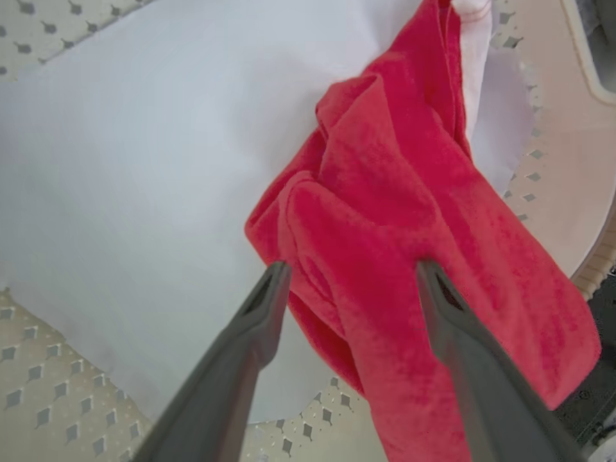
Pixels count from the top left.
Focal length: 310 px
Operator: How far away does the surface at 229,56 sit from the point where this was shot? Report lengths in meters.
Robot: About 0.176 meters.
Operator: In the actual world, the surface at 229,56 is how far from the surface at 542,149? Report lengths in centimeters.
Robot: About 17.7 centimeters.
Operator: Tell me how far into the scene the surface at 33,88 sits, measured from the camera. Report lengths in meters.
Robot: About 0.152 meters.
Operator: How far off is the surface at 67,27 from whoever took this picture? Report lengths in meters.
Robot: About 0.144 meters.
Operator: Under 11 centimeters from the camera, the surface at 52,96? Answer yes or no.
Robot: No.
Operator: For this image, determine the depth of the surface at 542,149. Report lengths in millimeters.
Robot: About 155 millimeters.
